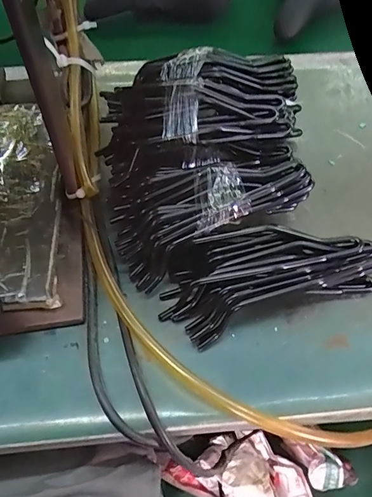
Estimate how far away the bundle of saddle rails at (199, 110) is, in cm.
44.7
